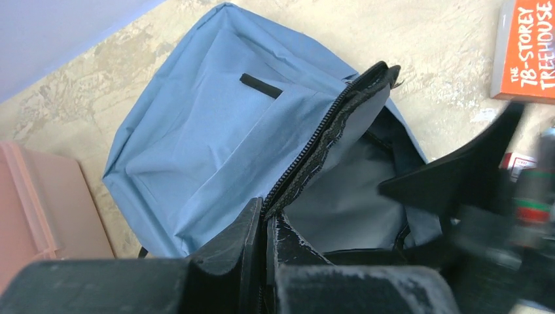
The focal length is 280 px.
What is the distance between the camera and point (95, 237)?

approximately 16.6 inches

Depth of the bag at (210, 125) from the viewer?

approximately 13.3 inches

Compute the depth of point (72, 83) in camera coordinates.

approximately 19.7 inches

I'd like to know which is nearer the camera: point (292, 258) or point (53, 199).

point (292, 258)

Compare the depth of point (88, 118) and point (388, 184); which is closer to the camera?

point (388, 184)

